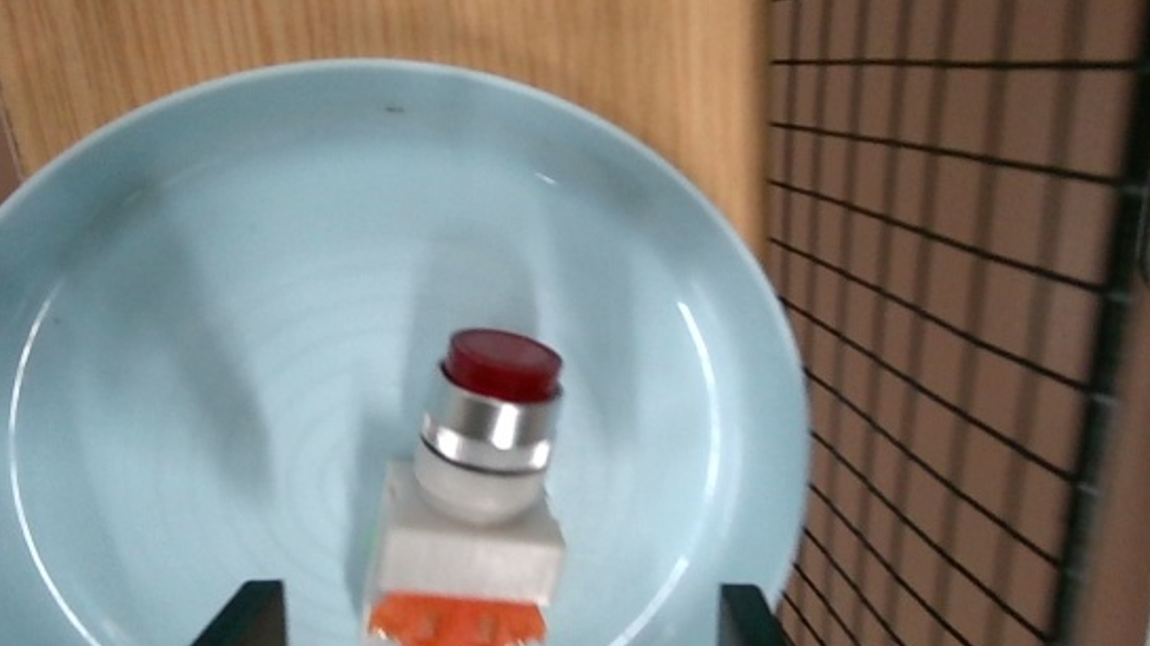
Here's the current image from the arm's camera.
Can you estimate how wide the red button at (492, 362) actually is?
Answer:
2.2cm.
